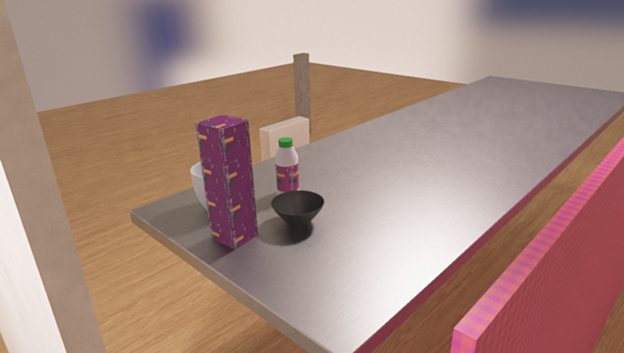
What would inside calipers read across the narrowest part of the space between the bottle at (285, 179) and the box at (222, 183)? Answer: about 13.7 centimeters
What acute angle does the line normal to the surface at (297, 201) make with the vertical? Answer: about 54 degrees
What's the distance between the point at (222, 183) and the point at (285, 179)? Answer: about 21.7 centimeters
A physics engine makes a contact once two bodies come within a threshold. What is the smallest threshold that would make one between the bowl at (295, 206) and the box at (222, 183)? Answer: about 3.5 centimeters
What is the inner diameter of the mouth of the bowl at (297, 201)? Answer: about 9.7 centimeters
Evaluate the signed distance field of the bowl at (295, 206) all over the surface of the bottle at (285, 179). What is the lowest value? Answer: about 4.8 centimeters
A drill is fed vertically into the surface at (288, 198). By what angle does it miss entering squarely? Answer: about 57 degrees
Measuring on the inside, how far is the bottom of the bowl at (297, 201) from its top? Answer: about 3.8 centimeters
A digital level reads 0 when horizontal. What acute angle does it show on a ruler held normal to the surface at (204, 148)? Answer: about 0 degrees
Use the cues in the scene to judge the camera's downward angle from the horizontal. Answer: about 24 degrees
